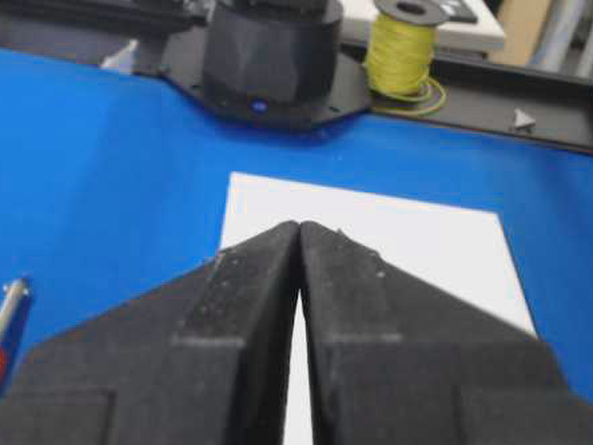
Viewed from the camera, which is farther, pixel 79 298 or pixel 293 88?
pixel 293 88

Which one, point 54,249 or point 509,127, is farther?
point 509,127

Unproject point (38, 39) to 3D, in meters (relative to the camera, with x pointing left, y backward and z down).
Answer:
(0.270, -0.906, -0.191)

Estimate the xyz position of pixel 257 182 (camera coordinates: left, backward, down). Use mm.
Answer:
(32, -696, -32)

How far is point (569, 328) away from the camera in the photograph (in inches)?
23.94

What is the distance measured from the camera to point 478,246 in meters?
0.673

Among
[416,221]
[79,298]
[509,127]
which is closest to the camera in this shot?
[79,298]

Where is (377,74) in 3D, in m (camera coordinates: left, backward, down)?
(-0.085, -0.909, -0.156)

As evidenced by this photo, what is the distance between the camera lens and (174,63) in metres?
0.845

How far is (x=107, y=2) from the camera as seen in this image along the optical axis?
0.979 m

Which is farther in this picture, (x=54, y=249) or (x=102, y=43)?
(x=102, y=43)

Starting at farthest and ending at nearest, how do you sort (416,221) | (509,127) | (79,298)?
(509,127) > (416,221) > (79,298)

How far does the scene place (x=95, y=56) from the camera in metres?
0.891

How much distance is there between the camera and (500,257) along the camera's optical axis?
2.178 ft

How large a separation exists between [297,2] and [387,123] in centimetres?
15.2

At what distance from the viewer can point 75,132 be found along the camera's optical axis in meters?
0.711

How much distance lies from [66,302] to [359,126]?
374mm

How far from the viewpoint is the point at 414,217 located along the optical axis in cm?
69.5

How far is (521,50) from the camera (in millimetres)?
2566

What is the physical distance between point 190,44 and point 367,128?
21.2cm

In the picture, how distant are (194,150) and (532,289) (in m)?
0.292

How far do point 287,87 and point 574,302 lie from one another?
32.1 centimetres

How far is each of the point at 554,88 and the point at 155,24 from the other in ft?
1.495
